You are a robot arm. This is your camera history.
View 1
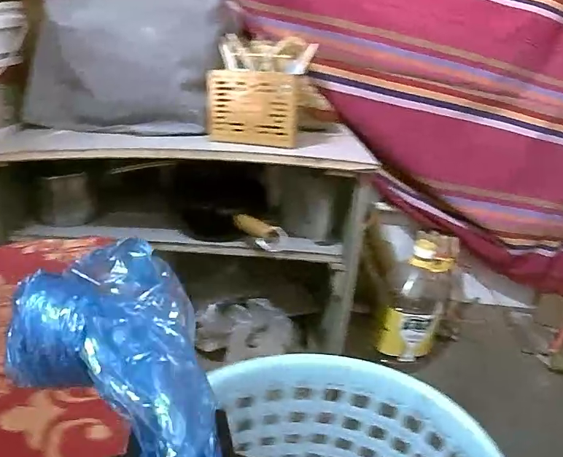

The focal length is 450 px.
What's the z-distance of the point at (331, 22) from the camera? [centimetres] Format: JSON {"result_cm": 98.6}
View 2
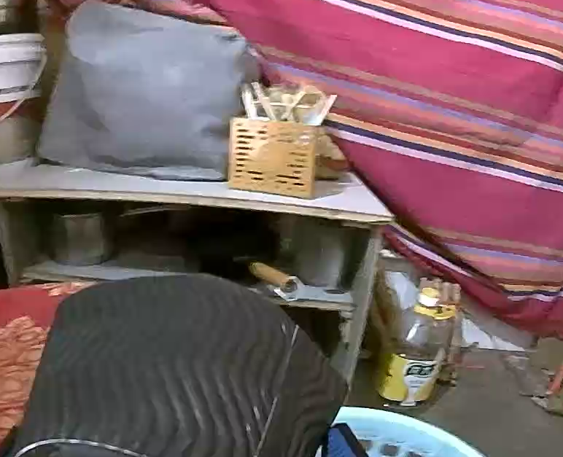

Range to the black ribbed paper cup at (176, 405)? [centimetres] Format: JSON {"result_cm": 8.3}
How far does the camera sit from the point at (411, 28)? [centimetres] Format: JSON {"result_cm": 103.3}
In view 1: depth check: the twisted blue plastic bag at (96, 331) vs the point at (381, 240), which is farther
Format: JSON {"result": "point at (381, 240)"}
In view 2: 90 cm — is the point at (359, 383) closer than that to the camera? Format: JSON {"result": false}
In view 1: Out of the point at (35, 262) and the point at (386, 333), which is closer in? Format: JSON {"result": "point at (35, 262)"}
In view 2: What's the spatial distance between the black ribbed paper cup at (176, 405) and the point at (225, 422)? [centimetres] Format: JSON {"result_cm": 1.1}
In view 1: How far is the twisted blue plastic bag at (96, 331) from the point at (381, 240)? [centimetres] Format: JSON {"result_cm": 108.3}
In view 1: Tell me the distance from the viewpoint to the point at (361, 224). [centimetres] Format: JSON {"result_cm": 80.3}
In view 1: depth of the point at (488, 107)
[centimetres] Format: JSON {"result_cm": 107.0}
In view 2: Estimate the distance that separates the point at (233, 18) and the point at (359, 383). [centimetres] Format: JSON {"result_cm": 98.4}
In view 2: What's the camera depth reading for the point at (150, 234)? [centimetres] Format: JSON {"result_cm": 106.9}
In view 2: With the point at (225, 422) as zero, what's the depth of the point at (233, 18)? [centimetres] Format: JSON {"result_cm": 93.9}
